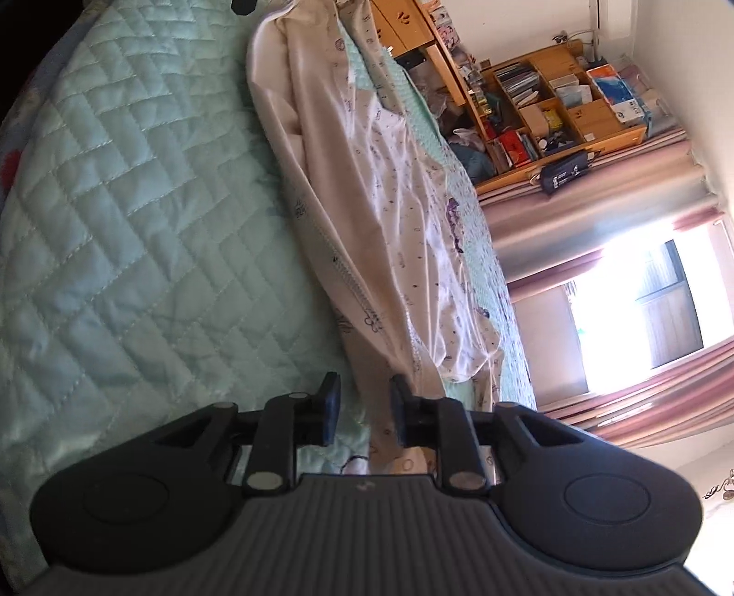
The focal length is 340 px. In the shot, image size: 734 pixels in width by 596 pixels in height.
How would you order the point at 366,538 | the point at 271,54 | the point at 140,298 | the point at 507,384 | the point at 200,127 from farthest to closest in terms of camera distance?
the point at 507,384 > the point at 271,54 > the point at 200,127 > the point at 140,298 > the point at 366,538

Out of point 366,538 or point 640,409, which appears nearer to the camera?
point 366,538

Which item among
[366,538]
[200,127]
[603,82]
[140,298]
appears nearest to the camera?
[366,538]

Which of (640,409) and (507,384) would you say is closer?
(507,384)

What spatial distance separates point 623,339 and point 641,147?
1716 mm

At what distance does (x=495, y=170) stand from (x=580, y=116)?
2.700 feet

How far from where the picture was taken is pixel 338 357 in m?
0.184

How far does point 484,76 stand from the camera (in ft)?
7.334

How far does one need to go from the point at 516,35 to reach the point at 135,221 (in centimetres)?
292.0

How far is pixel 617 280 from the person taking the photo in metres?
2.629

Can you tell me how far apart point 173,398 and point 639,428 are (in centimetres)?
274.9

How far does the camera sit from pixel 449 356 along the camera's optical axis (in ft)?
1.073

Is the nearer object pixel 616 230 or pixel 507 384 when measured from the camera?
pixel 507 384

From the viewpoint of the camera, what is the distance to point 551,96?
2014 millimetres

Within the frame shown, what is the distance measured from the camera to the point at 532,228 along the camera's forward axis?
7.338ft

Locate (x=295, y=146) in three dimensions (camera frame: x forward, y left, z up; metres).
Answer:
(0.204, 0.046, 0.098)

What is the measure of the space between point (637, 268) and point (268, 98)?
3576mm

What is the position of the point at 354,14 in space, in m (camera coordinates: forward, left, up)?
(0.494, 0.024, 0.547)

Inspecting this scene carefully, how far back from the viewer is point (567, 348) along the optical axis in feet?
7.400

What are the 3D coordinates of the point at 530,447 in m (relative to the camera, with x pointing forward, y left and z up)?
(0.063, -0.035, -0.032)

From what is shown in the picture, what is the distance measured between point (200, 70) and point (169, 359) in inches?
6.32

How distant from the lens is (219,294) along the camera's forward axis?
5.05 inches

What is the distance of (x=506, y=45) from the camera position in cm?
198.3
